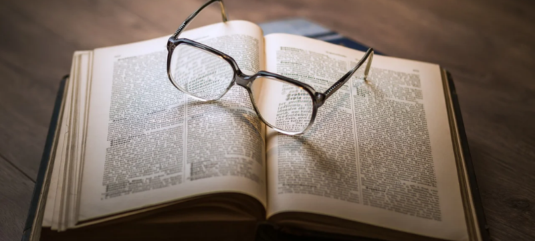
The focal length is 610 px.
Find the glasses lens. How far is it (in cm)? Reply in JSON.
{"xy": [200, 72], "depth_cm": 55.0}
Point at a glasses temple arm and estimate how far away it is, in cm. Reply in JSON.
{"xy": [351, 73], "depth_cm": 51.8}
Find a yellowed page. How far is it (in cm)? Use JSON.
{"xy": [169, 128], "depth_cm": 50.7}
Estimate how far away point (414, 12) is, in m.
0.699
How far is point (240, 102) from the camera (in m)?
0.521
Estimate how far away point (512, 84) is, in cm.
62.4
